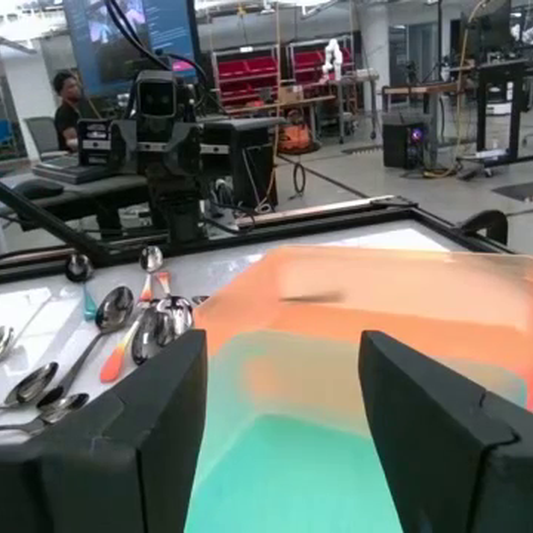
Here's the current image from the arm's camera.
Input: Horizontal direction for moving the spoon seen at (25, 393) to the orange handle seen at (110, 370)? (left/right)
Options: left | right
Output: right
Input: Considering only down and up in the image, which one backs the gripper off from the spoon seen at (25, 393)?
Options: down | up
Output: up
